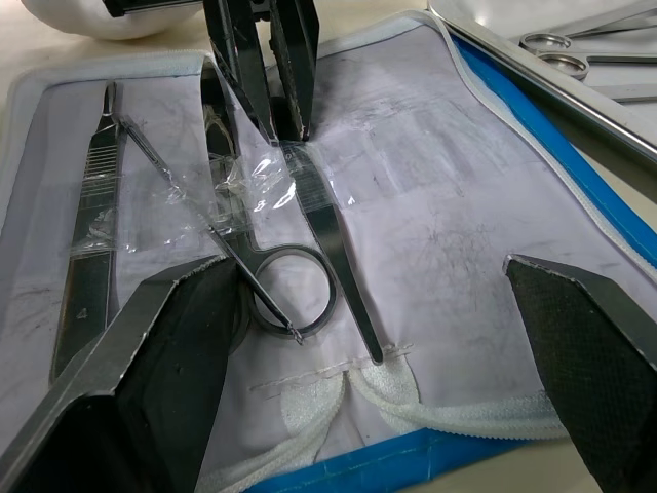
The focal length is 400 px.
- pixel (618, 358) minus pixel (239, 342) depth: -31 mm
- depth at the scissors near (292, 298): 101 mm
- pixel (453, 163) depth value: 121 mm
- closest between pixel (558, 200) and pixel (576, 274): Pixel (576, 274)
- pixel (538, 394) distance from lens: 82 mm
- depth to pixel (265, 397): 86 mm
